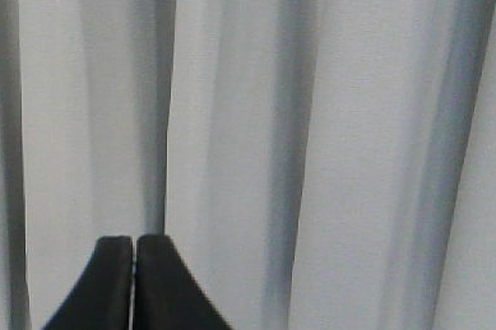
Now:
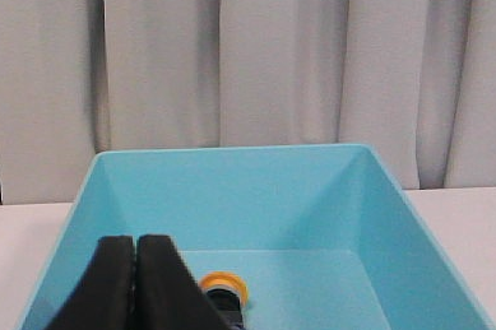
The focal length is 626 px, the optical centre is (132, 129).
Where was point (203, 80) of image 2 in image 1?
[268, 320]
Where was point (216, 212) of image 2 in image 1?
out of view
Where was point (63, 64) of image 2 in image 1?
hidden
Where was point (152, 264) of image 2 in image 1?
on the gripper
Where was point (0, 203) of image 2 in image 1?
out of view
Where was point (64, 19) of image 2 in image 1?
hidden
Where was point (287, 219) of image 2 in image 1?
out of view
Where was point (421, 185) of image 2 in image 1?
out of view
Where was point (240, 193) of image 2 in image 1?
out of view
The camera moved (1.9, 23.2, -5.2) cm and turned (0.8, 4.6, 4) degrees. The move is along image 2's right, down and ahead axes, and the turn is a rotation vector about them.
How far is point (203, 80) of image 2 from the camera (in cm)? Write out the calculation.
Match in image 1: (268, 320)
Lens distortion: small
With the camera's turn undone = (268, 320) rotated by (-0.8, -4.6, -4) degrees = (230, 319)
Parallax in y = 319 - 80 = 239 px
Pixels from centre = 319 - 129 = 190 px
Depth = (focal length * move down - pixels from centre * move ahead) / parallax = (626 * 23.2 - 190 * (-5.2)) / 239 = (14523.2 - (-988)) / 239 = 15511.2 / 239 = 64.9 cm
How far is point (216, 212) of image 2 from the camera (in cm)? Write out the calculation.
Match in image 1: out of view, so can't triangulate
Estimated depth: about 56.8 cm
